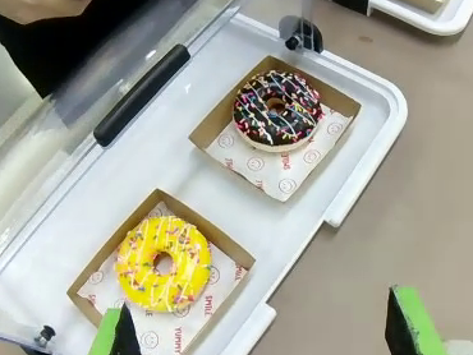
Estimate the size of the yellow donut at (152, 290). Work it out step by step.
True size ≈ 8.9 cm
Opposite edges: (162, 217), (162, 310)
Apparent size = 310 - 217 = 93 px
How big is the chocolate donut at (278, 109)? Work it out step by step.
True size ≈ 8.9 cm
Opposite edges: (248, 140), (306, 82)
Apparent size = √((306 - 248)² + (140 - 82)²) = 82 px
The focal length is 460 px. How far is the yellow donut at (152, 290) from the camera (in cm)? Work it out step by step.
Distance from the camera = focal length · true size / apparent size = 460 · 8.9 / 93 = 44.0 cm
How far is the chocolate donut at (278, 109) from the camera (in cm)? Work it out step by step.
Distance from the camera = focal length · true size / apparent size = 460 · 8.9 / 82 = 49.9 cm
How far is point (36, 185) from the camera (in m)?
0.321
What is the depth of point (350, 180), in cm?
45.5
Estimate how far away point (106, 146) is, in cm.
30.6
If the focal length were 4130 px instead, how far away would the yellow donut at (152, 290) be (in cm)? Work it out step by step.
Distance from the camera = focal length · true size / apparent size = 4130 · 8.9 / 93 = 395.2 cm
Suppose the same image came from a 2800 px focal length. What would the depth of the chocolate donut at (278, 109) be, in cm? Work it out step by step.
Distance from the camera = focal length · true size / apparent size = 2800 · 8.9 / 82 = 303.9 cm
